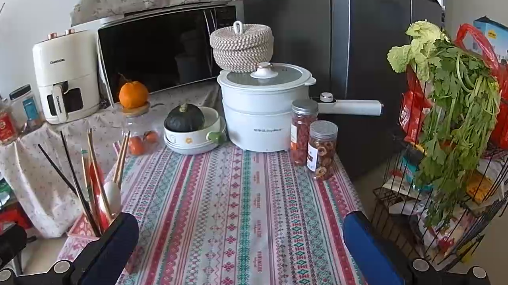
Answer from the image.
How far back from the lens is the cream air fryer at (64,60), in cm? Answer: 58.1cm.
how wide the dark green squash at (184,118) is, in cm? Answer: 10.0cm.
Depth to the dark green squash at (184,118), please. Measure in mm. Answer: 600mm.
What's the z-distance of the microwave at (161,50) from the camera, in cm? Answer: 67.8cm.
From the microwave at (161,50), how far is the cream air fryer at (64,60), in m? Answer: 0.321m.
